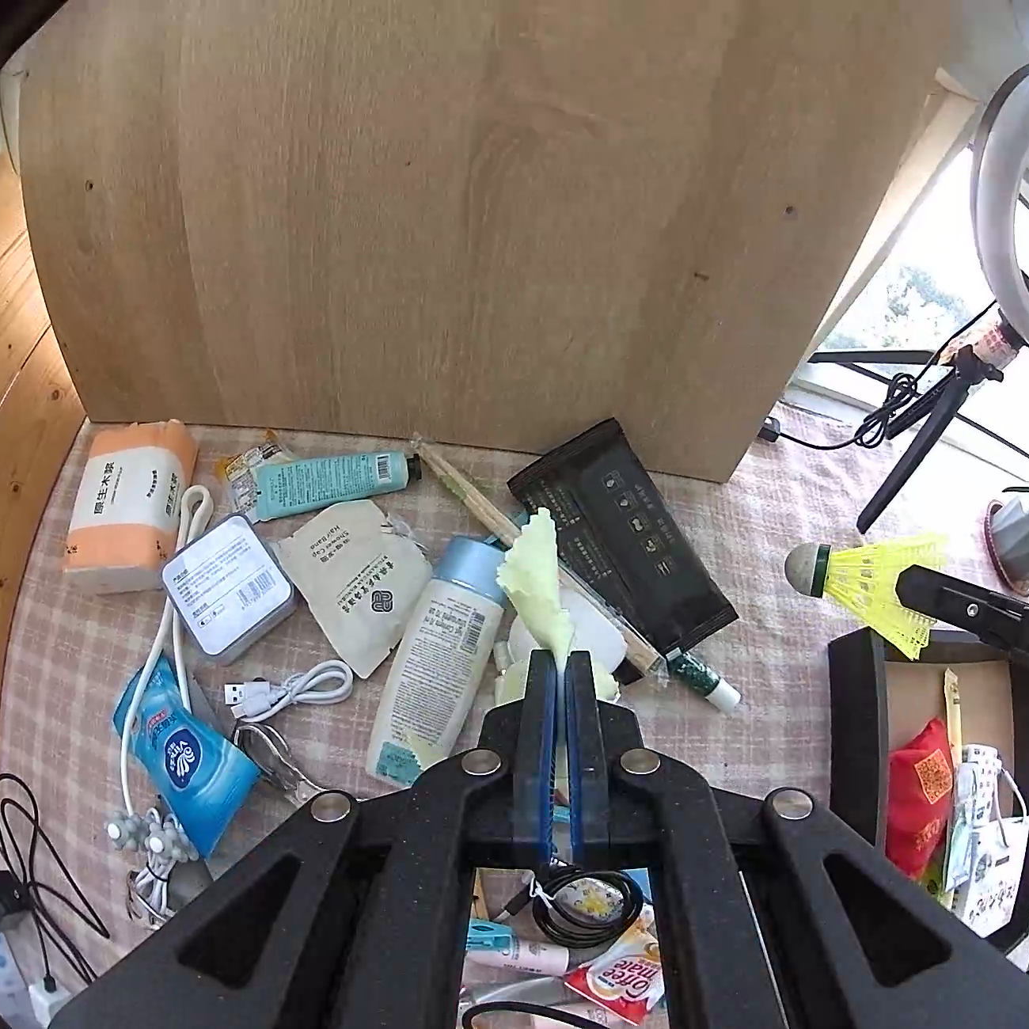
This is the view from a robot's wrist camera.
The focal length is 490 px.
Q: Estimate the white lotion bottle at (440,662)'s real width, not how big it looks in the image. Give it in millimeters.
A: That'd be about 46 millimeters.
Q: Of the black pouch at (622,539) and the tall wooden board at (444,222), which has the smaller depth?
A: Going with the tall wooden board.
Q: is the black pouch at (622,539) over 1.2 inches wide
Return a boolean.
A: True
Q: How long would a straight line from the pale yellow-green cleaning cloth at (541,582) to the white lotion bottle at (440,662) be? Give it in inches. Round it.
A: ~5 inches
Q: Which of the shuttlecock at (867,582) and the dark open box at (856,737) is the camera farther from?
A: That's the dark open box.
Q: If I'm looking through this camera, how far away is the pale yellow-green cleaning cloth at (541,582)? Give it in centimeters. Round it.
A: It's 13 centimeters away.
